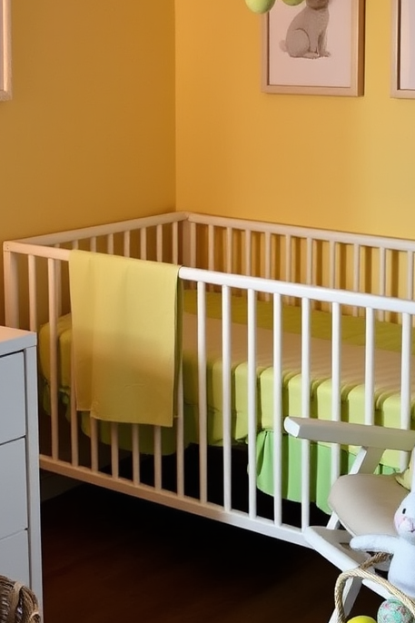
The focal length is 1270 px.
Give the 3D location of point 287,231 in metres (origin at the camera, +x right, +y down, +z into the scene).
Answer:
(0.22, -0.22, 3.46)

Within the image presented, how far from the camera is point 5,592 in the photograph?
2359 millimetres

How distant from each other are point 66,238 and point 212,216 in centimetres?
52

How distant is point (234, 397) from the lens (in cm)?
289

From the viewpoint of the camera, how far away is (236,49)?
139 inches

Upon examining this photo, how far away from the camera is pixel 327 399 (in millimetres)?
2738

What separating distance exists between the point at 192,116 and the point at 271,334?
2.80ft

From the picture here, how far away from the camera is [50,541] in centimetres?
322

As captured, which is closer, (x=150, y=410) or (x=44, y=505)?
(x=150, y=410)

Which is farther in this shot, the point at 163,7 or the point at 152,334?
the point at 163,7

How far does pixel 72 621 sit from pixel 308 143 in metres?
1.41

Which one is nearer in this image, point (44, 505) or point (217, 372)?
point (217, 372)

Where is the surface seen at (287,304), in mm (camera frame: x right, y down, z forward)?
(216, -20, 3466)

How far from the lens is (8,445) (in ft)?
8.20

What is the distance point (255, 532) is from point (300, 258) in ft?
2.60

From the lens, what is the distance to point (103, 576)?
302 cm

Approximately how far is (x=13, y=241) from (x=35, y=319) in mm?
215

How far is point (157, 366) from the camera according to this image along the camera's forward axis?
2895 mm

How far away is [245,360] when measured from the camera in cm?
289

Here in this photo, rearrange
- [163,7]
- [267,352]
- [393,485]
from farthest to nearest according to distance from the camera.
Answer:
[163,7] > [267,352] > [393,485]

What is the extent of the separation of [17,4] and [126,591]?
1443 millimetres

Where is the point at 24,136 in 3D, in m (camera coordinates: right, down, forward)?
(-0.47, -0.45, 3.20)

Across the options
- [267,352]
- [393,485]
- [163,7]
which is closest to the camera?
[393,485]
